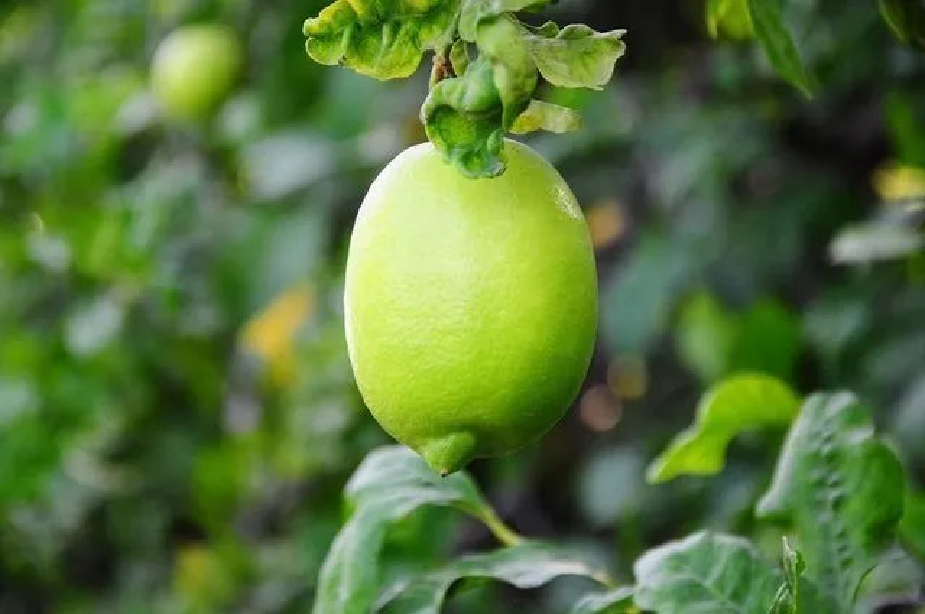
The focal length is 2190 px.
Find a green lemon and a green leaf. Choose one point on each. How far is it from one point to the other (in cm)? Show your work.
Green lemon: pixel (469, 304), depth ≈ 51.7 cm
Green leaf: pixel (836, 494), depth ≈ 60.7 cm
Difference in the image plane ≈ 11.5 cm
Depth difference = 60.7 - 51.7 = 9.0 cm
Total distance = √(difference in the image plane² + depth difference²) = √(11.5² + 9.0²) = 14.6 cm
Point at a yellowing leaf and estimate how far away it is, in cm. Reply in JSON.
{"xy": [724, 424], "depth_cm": 65.4}
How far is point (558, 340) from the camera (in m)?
0.52
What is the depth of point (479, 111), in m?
0.49
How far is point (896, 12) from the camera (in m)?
0.60
